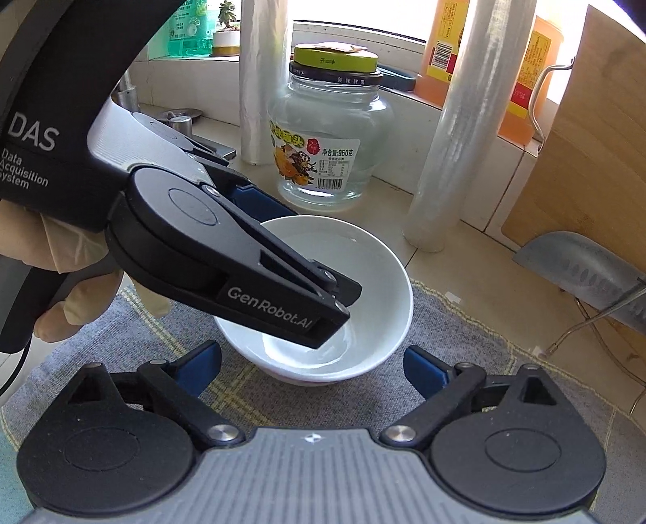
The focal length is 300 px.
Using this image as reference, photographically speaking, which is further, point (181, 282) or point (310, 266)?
point (310, 266)

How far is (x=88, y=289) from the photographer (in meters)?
0.096

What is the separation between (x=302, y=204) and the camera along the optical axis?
0.911ft

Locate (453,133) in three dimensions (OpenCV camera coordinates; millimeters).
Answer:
(103, -104, 183)

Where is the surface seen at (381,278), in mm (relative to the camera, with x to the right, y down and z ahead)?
(41, 1, 172)

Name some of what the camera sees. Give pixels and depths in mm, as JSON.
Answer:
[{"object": "bowl", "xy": [376, 282], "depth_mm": 175}]

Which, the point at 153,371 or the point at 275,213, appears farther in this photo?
the point at 275,213

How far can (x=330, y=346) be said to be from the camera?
18.2 centimetres

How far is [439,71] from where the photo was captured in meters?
0.223

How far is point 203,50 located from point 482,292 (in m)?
0.544

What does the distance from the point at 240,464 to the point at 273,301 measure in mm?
49

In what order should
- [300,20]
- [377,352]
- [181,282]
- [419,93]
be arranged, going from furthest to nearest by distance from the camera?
[300,20], [419,93], [377,352], [181,282]

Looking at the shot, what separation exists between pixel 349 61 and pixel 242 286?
200mm

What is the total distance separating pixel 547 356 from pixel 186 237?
271 millimetres

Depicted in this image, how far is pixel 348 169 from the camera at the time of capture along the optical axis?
243 millimetres

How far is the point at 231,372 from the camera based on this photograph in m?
0.168

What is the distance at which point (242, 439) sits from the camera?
5.4 cm

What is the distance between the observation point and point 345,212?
0.928ft
